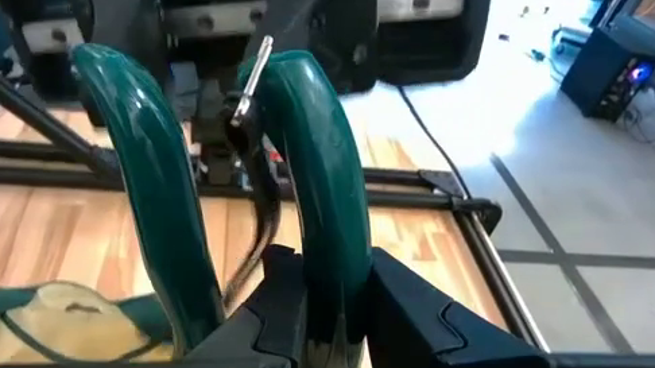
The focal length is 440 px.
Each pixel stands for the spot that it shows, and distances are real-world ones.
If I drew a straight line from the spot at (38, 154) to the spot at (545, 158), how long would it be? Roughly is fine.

258cm

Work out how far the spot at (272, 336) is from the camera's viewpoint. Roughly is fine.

6cm

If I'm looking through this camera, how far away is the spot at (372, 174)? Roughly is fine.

70cm

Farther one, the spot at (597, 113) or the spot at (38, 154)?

the spot at (597, 113)

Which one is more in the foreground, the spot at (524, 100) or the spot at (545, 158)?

the spot at (545, 158)

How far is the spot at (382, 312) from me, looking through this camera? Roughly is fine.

8cm

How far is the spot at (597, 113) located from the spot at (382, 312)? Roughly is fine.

357cm

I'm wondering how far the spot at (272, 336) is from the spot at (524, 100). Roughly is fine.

341cm

